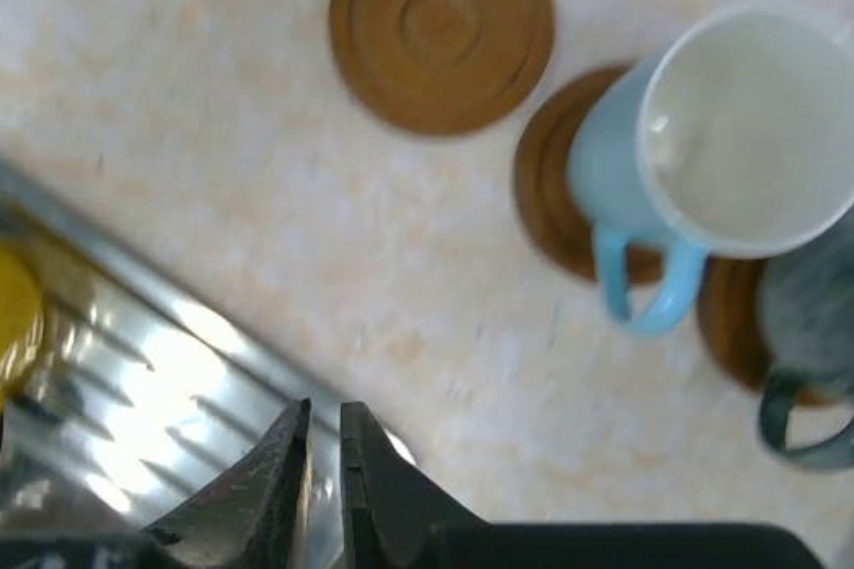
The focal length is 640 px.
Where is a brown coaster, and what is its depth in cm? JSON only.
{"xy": [442, 2], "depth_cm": 30.9}
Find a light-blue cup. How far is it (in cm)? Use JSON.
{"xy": [739, 108], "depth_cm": 25.7}
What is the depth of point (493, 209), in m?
0.32
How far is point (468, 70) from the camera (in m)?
0.31
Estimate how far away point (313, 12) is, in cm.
31.6
